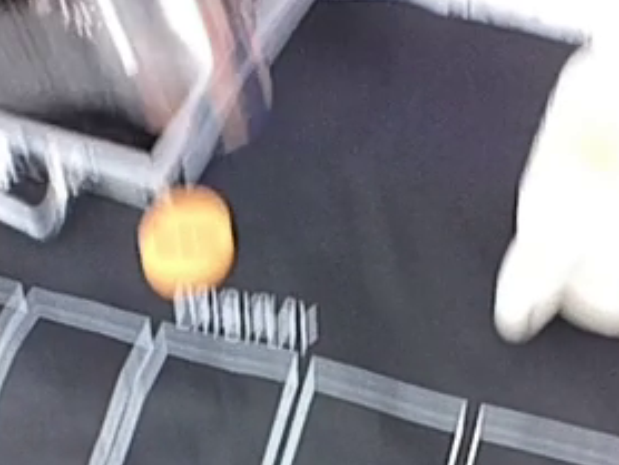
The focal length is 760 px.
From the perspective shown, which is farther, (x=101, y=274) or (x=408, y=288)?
(x=101, y=274)

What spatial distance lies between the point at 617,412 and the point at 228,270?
198mm

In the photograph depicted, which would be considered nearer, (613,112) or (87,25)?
(87,25)

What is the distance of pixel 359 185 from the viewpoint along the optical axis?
38.9 centimetres

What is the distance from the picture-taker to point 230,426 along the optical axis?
33.5 centimetres

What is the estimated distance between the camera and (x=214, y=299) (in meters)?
0.368

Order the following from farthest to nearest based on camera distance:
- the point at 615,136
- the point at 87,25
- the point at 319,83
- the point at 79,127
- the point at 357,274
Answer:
the point at 319,83, the point at 79,127, the point at 357,274, the point at 615,136, the point at 87,25

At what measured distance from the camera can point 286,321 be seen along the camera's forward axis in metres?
0.357

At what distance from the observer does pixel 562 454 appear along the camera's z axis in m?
0.308

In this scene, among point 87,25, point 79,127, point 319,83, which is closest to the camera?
point 87,25

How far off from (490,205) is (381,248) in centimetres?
5.9

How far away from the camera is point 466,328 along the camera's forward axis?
1.128ft

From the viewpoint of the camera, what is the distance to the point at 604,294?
1.021 feet

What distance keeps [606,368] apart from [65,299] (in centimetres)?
26.9

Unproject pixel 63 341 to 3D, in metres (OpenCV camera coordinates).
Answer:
(-0.125, 0.052, 0.367)

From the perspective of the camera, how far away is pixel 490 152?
39.0 cm

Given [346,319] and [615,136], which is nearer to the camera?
[615,136]

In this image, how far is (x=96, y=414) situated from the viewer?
0.345 meters

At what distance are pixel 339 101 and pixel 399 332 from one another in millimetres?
142

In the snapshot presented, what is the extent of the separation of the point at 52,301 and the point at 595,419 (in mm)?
274

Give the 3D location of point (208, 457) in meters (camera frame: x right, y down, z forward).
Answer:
(-0.046, 0.100, 0.329)

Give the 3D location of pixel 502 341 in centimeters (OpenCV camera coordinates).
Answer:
(8.8, 4.9, 33.8)

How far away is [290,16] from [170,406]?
0.803 feet
